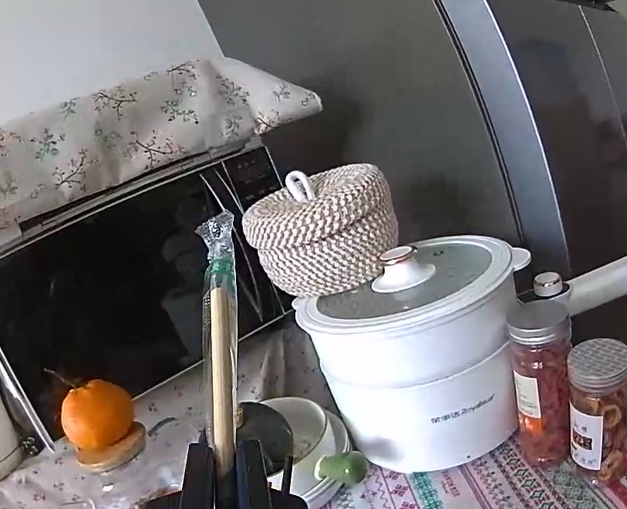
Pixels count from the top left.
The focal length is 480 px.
How far off is the surface at x=514, y=458 from whoever took this picture? -> 41.0 centimeters.
the depth at the surface at x=497, y=460? -> 41.6 centimeters.
How far away from the viewer does the surface at x=152, y=210 sit? -> 58.4 centimeters.
Give me the range from the camera to the surface at x=453, y=200. -> 68.1 centimeters.
Which is closer to the camera if you compare the surface at x=456, y=490 and the surface at x=514, y=93? -> The surface at x=456, y=490.
I'd like the distance from the camera to the surface at x=16, y=151. -> 47.1 centimeters.
How long would a straight line from the surface at x=456, y=490 to the surface at x=16, y=151 be? -> 60.0 centimeters.
